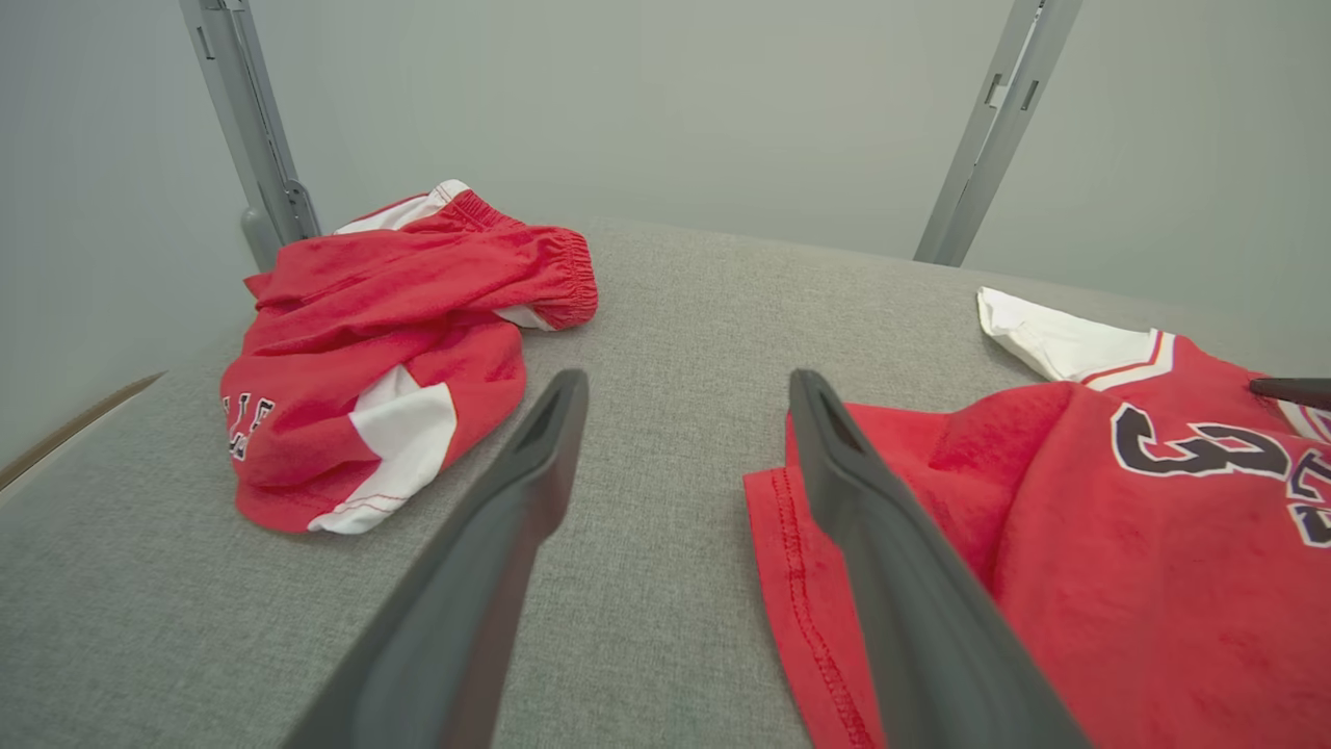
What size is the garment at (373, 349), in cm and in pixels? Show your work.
True size ≈ 17.7 cm
Edges: (233, 467), (524, 224)
Size in pixels = √((524 − 233)² + (467 − 224)²) = 379 px
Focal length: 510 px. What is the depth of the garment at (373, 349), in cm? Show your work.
Distance from the camera = focal length × true size ÷ size in pixels = 510 × 17.7 ÷ 379 = 23.8 cm
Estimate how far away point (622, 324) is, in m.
0.308
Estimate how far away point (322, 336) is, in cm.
22.5
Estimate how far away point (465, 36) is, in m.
0.633
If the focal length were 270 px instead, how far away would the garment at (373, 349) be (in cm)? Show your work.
Distance from the camera = focal length × true size ÷ size in pixels = 270 × 17.7 ÷ 379 = 12.6 cm
